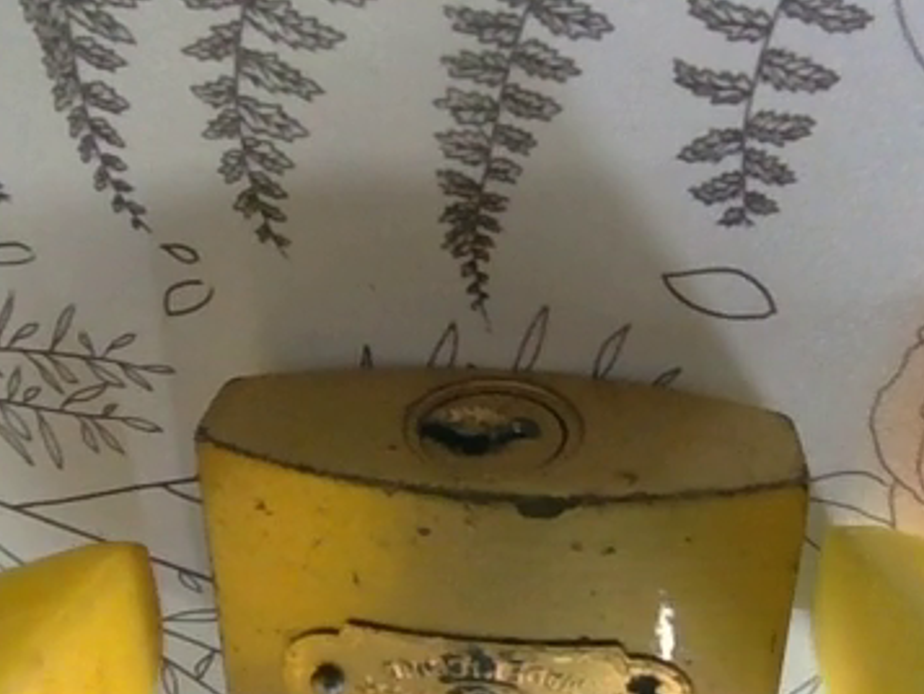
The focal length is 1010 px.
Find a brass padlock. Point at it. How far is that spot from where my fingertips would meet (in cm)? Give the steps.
Where the fingertips would meet: at (486, 585), depth ≈ 9.4 cm
Brass padlock: at (503, 602), depth ≈ 7.7 cm
Forward = object depth - fingertip depth = 7.7 - 9.4 = -1.7 cm
Right of the fingertips ≈ 0.1 cm
Down from the fingertips ≈ -0.5 cm
Total distance = √(forward² + right² + down²) = √((-1.7)² + 0.1² + (-0.5)²) = 1.8 cm
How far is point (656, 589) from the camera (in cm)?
7.6
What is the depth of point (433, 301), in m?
0.087
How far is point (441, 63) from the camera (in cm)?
7.9
